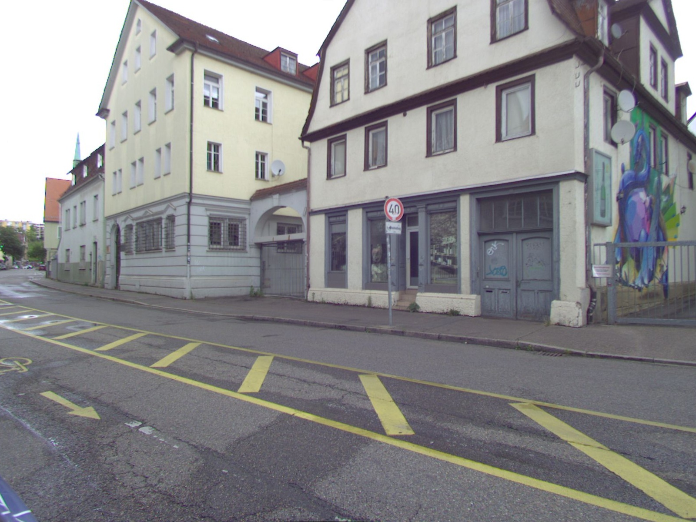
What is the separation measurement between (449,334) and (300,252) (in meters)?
14.3

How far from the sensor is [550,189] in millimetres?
11259

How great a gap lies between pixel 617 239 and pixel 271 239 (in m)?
13.2

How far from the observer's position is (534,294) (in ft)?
38.1

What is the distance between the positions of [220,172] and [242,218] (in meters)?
2.31

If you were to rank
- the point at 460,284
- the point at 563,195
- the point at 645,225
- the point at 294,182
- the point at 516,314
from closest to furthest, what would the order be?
the point at 563,195, the point at 516,314, the point at 460,284, the point at 645,225, the point at 294,182

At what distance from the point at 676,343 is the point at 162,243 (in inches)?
762

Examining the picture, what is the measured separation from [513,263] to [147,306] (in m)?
13.7

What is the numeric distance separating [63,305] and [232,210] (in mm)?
7977

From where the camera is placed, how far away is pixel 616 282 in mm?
10880

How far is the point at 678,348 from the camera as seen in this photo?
821 cm

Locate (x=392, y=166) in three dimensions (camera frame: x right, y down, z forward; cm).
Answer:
(148, -309, 1467)

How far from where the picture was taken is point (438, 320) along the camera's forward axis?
11.9 m

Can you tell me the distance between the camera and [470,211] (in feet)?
41.5

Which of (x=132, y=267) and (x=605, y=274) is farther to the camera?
(x=132, y=267)

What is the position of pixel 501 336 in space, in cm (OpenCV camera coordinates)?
(326, 157, 938)

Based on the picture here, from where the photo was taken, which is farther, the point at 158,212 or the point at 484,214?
the point at 158,212

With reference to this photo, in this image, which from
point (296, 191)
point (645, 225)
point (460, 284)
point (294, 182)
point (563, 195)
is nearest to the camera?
point (563, 195)

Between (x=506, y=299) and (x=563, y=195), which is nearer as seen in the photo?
(x=563, y=195)

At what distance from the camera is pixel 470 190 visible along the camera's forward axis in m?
12.6

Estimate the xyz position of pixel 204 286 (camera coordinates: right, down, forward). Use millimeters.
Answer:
(-6429, 1093, 19105)

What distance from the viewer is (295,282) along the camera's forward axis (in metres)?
22.8

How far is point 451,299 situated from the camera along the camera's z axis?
12953 mm
